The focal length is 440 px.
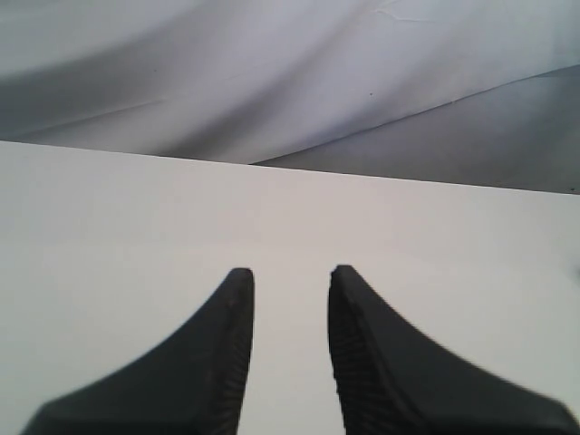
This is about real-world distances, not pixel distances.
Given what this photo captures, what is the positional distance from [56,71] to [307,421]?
874 mm

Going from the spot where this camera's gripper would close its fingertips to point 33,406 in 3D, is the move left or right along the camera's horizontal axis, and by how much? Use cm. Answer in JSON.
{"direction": "left", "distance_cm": 18.0}

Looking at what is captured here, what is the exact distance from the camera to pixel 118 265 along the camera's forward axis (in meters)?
0.459

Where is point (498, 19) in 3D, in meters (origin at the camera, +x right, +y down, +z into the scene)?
(0.414, -0.350, 0.887)

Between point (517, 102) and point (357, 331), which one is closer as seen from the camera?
point (357, 331)

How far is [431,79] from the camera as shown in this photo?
0.930m

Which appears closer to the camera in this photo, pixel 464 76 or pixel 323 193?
pixel 323 193

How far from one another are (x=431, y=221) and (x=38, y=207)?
50.0 centimetres

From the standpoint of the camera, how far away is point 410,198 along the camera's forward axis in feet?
2.161

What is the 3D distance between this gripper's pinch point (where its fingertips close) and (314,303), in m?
0.324

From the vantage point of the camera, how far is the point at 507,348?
0.404 m

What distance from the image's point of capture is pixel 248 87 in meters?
0.932

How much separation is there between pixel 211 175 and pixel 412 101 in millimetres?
500

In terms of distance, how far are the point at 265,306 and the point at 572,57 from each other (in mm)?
860

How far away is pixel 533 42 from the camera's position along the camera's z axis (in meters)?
0.901

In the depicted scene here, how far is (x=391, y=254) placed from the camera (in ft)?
1.712

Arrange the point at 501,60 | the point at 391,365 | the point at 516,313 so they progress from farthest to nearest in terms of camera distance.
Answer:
the point at 501,60, the point at 516,313, the point at 391,365

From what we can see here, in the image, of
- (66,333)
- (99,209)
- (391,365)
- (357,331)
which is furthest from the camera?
(99,209)

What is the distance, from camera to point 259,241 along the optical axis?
1.707 feet

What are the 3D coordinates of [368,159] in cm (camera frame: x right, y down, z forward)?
(18.1, -8.7, 100.7)

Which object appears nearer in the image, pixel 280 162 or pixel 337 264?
pixel 337 264

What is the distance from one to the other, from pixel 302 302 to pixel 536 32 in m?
0.790

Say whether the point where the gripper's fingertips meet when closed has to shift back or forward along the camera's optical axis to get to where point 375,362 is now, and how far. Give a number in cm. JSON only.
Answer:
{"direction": "back", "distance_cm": 4.3}

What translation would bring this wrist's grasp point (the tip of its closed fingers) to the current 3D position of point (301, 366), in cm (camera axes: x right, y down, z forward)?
(0.9, 10.6, 24.6)

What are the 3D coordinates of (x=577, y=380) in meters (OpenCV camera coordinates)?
(0.244, 0.154, 0.379)

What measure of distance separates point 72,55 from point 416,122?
723 millimetres

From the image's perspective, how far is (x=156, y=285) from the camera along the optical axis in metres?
0.438
